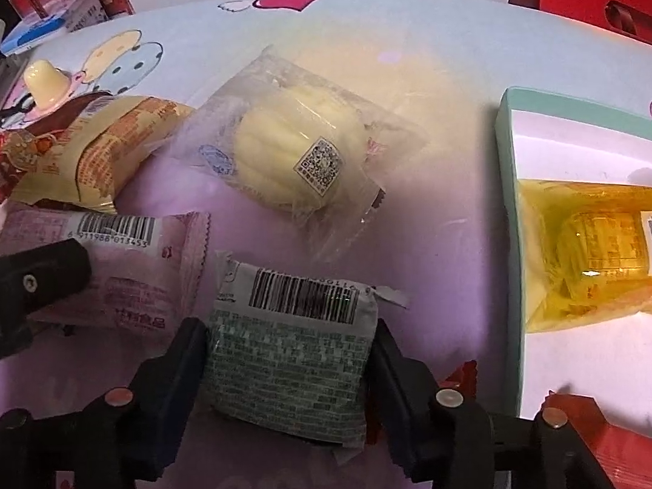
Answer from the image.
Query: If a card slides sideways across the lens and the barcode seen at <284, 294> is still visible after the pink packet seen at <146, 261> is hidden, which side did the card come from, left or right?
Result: left
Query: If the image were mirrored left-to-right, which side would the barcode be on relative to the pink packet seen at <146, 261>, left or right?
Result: left
